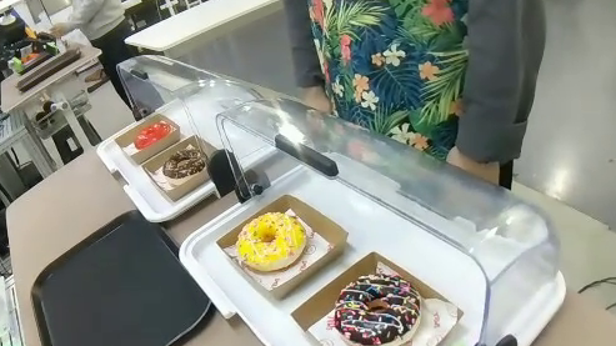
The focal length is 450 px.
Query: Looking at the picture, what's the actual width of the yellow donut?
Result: Around 9.3 centimetres
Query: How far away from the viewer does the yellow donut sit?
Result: Around 59.9 centimetres
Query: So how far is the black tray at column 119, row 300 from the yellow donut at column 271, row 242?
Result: Around 25.7 centimetres
